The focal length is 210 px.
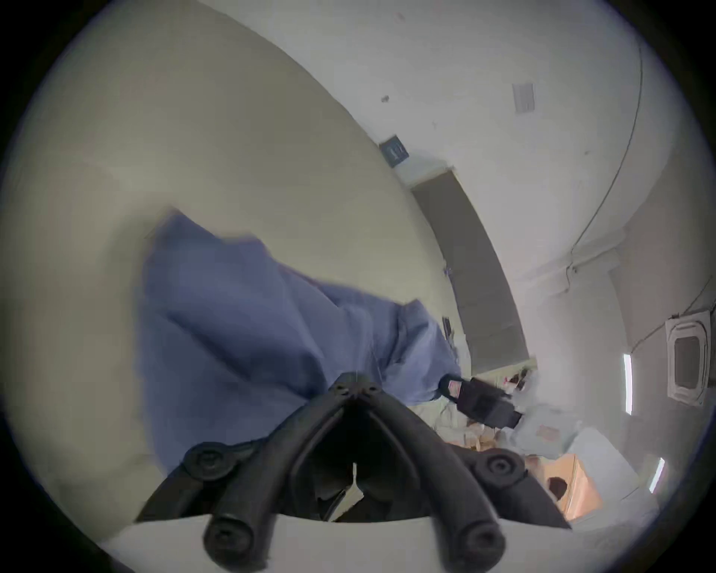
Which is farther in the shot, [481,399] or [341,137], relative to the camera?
[341,137]

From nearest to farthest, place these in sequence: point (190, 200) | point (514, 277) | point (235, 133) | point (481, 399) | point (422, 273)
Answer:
point (190, 200), point (235, 133), point (481, 399), point (422, 273), point (514, 277)

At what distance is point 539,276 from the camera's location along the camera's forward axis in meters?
1.325

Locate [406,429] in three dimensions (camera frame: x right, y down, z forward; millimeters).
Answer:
(17, 49, 61)

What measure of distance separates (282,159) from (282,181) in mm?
49

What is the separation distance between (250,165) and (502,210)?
175.2 centimetres

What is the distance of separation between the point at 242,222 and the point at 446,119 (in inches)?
48.06

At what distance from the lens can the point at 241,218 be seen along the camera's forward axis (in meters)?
0.167

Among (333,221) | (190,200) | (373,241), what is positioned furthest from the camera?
(373,241)

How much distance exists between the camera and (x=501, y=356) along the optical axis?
0.756 metres

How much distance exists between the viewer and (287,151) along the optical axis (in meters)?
0.265

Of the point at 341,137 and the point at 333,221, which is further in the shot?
the point at 341,137

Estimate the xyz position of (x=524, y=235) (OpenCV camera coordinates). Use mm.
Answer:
(1320, -413, 1314)

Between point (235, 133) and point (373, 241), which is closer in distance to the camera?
point (235, 133)

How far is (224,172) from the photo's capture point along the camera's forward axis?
0.159 meters

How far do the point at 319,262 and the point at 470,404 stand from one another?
0.268 metres

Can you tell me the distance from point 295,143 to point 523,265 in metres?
1.791

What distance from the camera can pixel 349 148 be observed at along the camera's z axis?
0.575 meters

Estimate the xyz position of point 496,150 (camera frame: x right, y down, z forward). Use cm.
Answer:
(91.6, -91.2, 101.1)

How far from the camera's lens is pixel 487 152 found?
3.405 ft

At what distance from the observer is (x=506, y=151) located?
1.009m

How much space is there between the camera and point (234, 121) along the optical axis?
0.591 feet

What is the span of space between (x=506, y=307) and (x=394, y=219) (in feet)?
2.141
